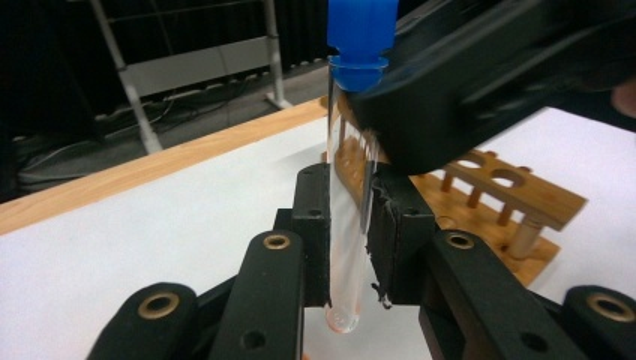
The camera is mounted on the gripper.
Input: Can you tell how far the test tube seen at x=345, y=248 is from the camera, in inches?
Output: 3.6
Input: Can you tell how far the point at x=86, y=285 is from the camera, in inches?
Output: 10.7
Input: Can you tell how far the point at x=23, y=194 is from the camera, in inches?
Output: 53.8
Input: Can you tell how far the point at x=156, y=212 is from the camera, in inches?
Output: 13.4
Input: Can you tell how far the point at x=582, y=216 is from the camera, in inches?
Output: 12.4
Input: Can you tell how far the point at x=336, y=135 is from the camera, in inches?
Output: 3.0
